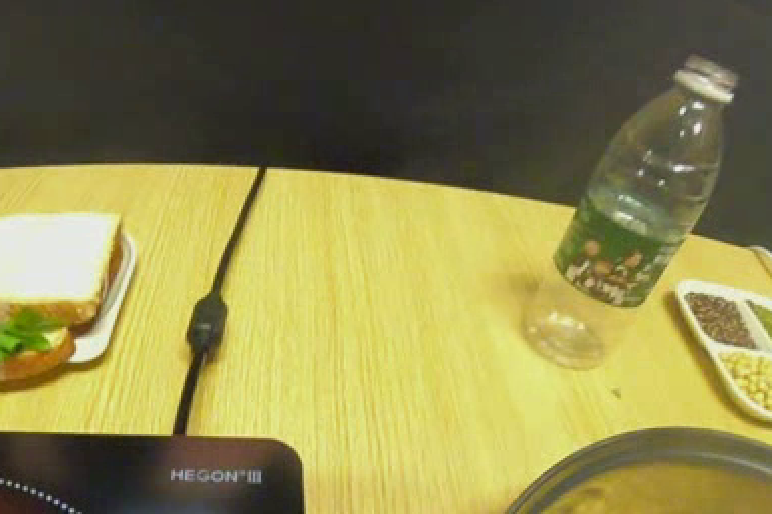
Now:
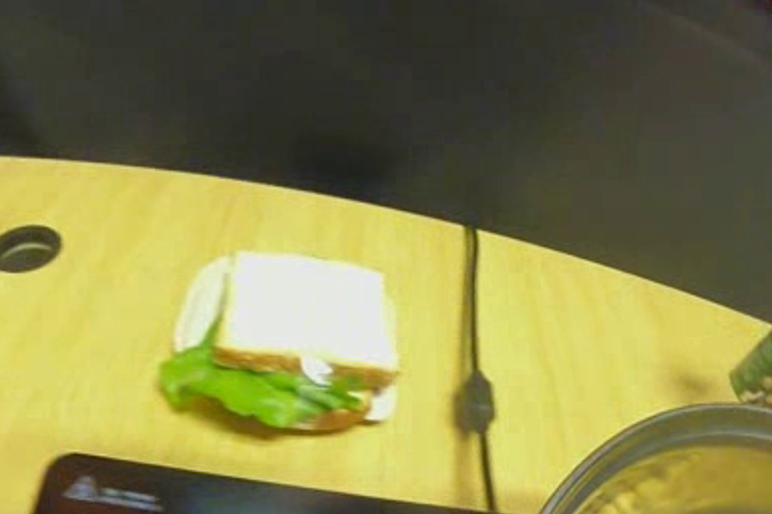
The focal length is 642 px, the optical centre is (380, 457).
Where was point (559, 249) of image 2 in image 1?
[370, 174]
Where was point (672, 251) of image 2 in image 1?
[513, 162]
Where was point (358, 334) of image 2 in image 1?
[59, 273]
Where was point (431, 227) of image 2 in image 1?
[219, 174]
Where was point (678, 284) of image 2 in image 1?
[532, 198]
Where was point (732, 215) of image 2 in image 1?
[574, 110]
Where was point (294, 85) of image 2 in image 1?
[61, 63]
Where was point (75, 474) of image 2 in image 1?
out of view
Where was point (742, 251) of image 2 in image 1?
[600, 150]
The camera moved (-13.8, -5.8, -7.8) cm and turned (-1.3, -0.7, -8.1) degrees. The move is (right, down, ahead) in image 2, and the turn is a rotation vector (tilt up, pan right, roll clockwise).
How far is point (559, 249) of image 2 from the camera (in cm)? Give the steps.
Same point in image 1: (370, 174)
Lens distortion: too large to triangulate
Depth by eye: about 61.7 cm
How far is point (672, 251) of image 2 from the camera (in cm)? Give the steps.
Same point in image 1: (513, 162)
Lens distortion: too large to triangulate
Depth by eye: about 61.4 cm
